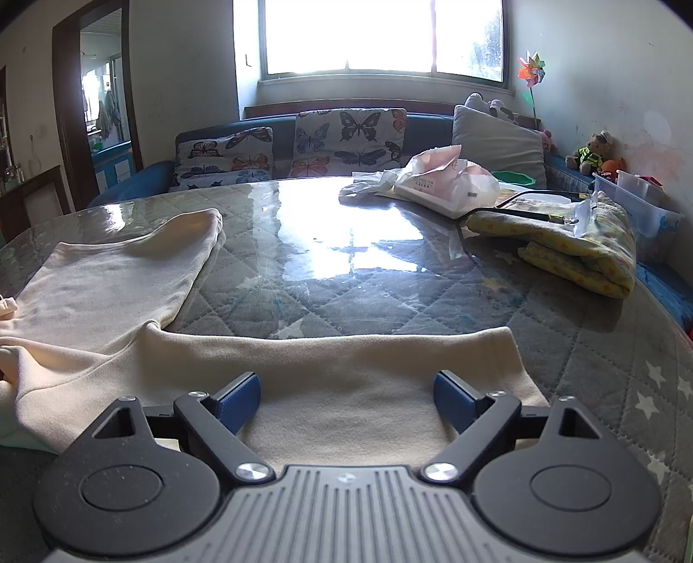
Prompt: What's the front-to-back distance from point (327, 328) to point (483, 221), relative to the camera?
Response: It's 0.09 m deeper.

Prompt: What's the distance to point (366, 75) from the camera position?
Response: 2.08 m or so.

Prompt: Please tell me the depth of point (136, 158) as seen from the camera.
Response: Somewhere near 1.82 m.

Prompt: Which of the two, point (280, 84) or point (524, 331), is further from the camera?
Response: Point (280, 84) is the farther one.

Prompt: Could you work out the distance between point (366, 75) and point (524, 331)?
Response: approx 2.58 m

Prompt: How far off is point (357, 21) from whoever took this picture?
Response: I'd say 1.93 m.

